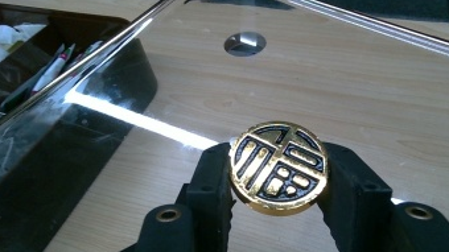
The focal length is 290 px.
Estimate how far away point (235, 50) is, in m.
0.334
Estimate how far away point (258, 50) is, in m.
0.331
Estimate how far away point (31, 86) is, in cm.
24.5
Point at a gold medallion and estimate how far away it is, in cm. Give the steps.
Location: (279, 172)
Endpoints: (231, 168), (328, 168)
Size in the image = 328 - 231 = 97 px
Physical size ~ 2.8 cm
Distance from the camera = focal length * physical size / size in the image = 290 * 2.8 / 97 = 8.4 cm
